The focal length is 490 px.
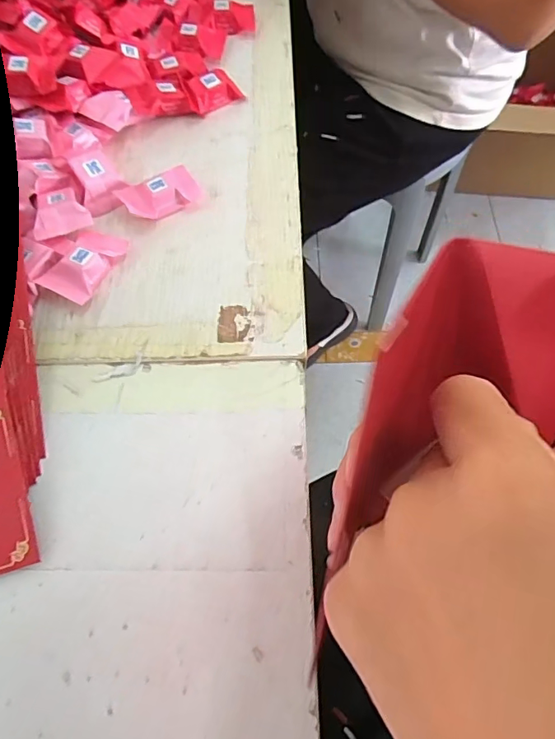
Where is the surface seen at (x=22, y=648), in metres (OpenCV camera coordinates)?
(-0.122, 0.134, 0.236)

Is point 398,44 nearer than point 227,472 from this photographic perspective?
No

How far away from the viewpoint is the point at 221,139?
36.8cm

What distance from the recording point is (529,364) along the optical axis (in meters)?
0.17

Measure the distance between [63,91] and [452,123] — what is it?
50.5 cm

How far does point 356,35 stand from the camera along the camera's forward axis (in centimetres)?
62.8

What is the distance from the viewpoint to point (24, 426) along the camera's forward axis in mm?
265

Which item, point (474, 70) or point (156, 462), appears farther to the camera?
point (474, 70)

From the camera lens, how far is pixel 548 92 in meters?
1.29

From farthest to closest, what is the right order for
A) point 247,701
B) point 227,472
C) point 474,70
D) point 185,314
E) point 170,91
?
point 474,70, point 170,91, point 185,314, point 227,472, point 247,701

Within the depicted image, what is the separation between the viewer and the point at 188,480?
26.6cm

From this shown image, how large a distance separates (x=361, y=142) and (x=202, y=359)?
49.3 cm

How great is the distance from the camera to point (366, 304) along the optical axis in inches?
47.26

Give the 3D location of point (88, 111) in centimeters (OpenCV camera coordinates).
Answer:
(-13.5, -18.5, 35.2)

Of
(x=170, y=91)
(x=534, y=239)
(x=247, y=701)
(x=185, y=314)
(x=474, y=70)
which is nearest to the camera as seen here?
(x=247, y=701)

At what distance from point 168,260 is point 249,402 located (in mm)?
114

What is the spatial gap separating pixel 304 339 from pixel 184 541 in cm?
13.2

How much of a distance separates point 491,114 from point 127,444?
659 mm

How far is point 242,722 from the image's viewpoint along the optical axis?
221mm

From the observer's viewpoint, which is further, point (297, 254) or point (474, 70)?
point (474, 70)

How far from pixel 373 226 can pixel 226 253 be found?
100.4cm

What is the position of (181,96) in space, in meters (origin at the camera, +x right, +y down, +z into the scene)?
(-0.071, -0.201, 0.361)

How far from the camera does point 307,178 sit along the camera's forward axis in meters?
0.68
